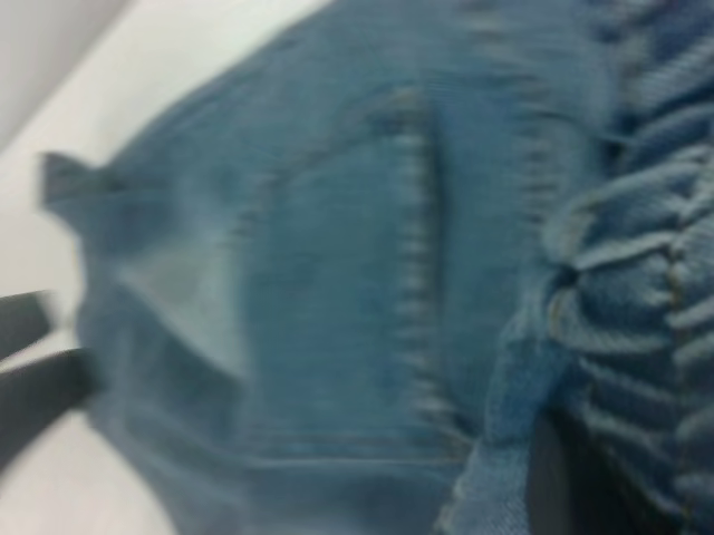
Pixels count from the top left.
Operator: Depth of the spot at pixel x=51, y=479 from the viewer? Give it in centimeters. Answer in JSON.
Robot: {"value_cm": 60.1}
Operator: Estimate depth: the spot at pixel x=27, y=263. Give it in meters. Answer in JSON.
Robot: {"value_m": 0.660}
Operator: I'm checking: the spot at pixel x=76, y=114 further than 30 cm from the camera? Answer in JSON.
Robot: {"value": true}
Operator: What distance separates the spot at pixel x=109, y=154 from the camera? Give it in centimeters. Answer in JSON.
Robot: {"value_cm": 48.0}
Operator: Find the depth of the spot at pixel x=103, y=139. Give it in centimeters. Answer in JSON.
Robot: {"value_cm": 49.1}
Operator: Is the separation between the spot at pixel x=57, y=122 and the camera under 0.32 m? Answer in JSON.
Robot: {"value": false}
